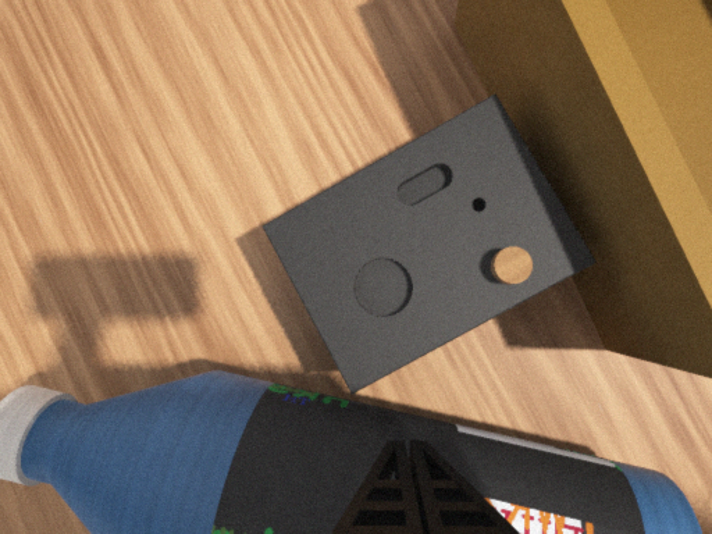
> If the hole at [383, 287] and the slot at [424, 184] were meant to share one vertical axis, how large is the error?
3.2 cm
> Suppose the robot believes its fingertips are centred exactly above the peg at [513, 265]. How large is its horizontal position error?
4.8 cm
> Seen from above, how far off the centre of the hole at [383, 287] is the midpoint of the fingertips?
3.3 cm
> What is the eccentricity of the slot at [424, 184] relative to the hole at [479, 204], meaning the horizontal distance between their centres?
1.7 cm
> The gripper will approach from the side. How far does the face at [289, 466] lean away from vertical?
53°
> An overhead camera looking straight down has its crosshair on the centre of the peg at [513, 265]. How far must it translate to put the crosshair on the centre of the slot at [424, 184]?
3.4 cm
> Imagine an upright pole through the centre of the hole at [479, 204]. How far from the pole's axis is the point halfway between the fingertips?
6.0 cm
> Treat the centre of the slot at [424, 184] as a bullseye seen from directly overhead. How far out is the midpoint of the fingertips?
6.3 cm
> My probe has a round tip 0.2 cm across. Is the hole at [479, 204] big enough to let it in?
yes
